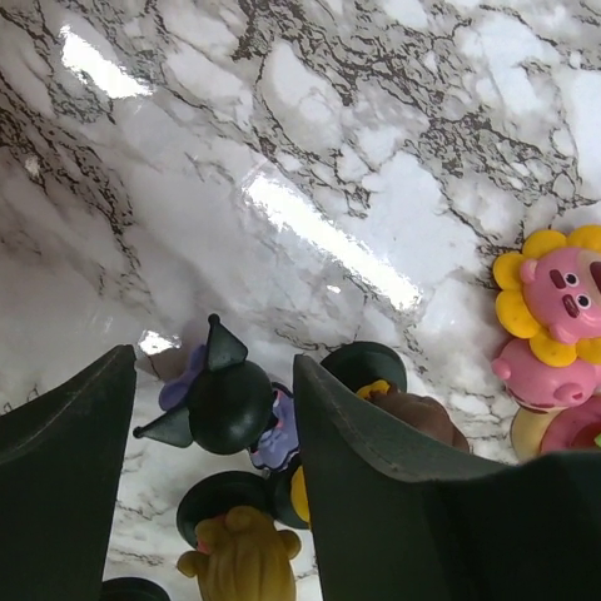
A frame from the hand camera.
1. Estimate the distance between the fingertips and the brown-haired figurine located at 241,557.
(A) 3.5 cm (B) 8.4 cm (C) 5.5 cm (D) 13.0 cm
B
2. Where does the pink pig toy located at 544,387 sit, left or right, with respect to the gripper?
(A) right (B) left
A
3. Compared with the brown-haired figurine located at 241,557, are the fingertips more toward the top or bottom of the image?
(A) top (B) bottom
A
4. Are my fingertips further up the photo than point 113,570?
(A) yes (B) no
A
